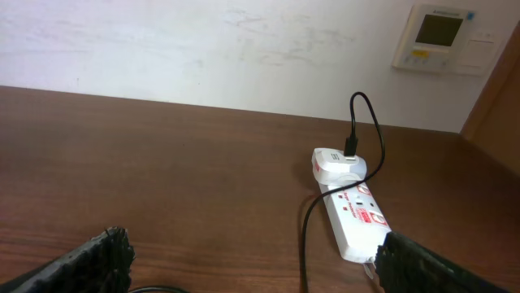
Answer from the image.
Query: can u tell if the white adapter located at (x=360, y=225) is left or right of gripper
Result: right
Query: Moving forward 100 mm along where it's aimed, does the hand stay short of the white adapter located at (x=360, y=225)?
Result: yes
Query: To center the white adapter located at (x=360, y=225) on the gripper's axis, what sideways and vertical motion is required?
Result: 118 mm to the right / 138 mm down
